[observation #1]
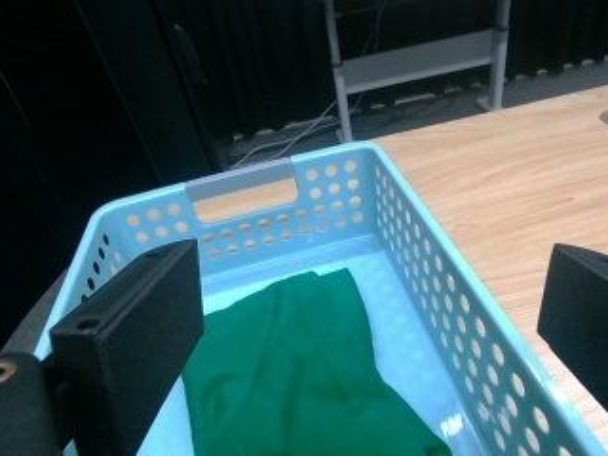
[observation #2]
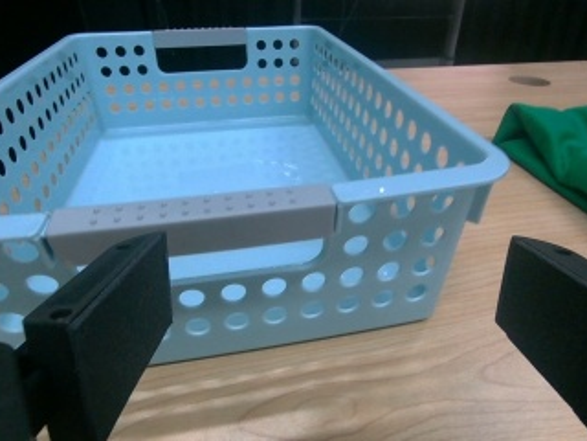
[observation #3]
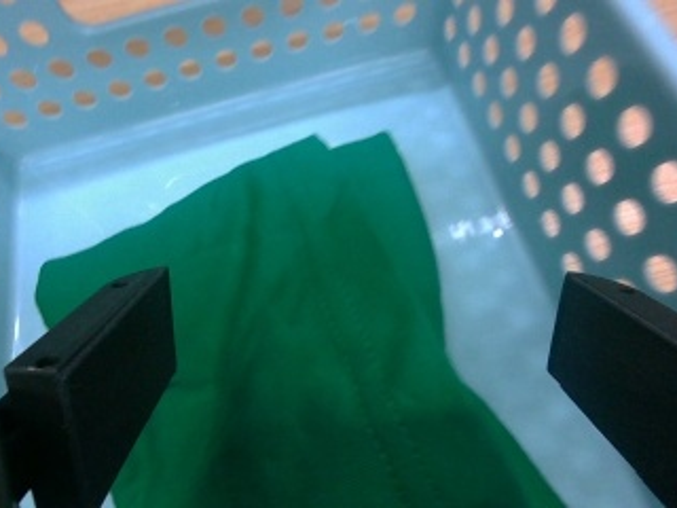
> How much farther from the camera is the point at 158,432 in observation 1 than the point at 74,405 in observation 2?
7.5 in
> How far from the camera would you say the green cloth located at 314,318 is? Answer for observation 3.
~6.2 in
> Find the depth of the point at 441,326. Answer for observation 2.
~7.2 in
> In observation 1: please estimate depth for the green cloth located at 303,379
~7.5 in
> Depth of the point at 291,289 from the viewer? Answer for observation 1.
~10.8 in
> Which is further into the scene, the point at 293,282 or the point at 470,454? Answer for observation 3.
the point at 293,282
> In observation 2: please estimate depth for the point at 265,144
~13.6 in
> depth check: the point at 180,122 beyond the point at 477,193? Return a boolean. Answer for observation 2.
true
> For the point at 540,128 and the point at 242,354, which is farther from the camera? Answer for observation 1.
the point at 540,128
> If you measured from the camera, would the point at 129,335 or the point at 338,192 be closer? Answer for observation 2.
the point at 129,335
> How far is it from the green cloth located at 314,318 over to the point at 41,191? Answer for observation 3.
~5.3 in
